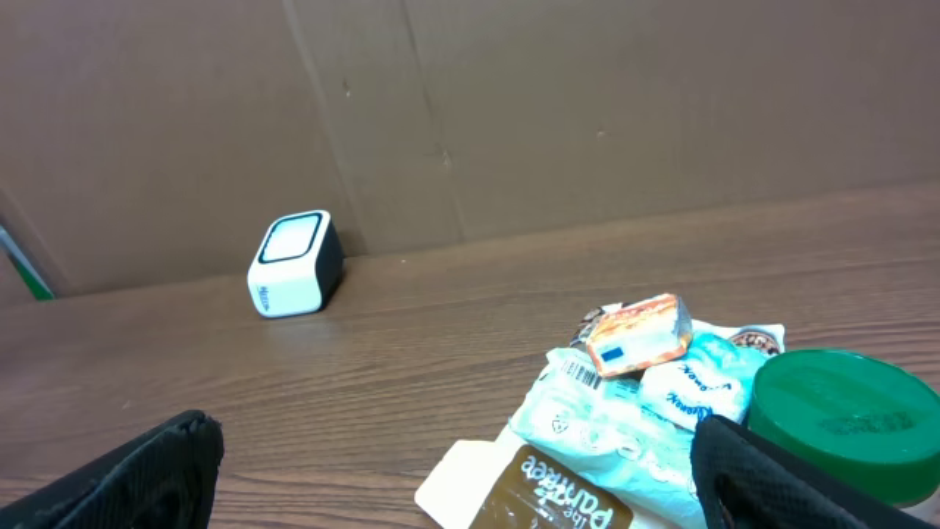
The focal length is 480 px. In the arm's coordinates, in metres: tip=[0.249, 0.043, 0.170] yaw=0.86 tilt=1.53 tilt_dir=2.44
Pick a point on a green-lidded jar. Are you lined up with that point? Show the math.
Green-lidded jar: at (843, 409)
Where the gripper would land, going straight down: below the image
Gap right in the image ≈ 0.136 m
Gap up in the image ≈ 0.077 m
Image right, in the arm's axes = (cos(yaw), sin(yaw)) = (cos(0.86), sin(0.86)) = (0.652, 0.758)
Image up, in the arm's axes = (-sin(yaw), cos(yaw)) = (-0.758, 0.652)
Move = gap right × image right + gap up × image up = 0.136 × (0.652, 0.758) + 0.077 × (-0.758, 0.652) = (0.030, 0.153) m
Target = tip + move = (0.249, 0.043) + (0.030, 0.153) = (0.279, 0.196) m
Length of the move = √(0.030² + 0.153²) = 0.156 m
Lined up (within 0.02 m)? 0.156 ≥ 0.02, so no
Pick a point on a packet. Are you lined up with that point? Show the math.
Packet: at (497, 485)
Where the gripper would land, going straight down: below the image
Gap right in the image ≈ -0.019 m
Gap up in the image ≈ 0.109 m
Image right, in the arm's axes = (cos(yaw), sin(yaw)) = (cos(0.86), sin(0.86)) = (0.652, 0.758)
Image up, in the arm's axes = (-sin(yaw), cos(yaw)) = (-0.758, 0.652)
Move = gap right × image right + gap up × image up = -0.019 × (0.652, 0.758) + 0.109 × (-0.758, 0.652) = (-0.095, 0.057) m
Target = tip + move = (0.249, 0.043) + (-0.095, 0.057) = (0.154, 0.100) m
Length of the move = √((-0.095)² + 0.057²) = 0.111 m
Lined up (within 0.02 m)? 0.111 ≥ 0.02, so no
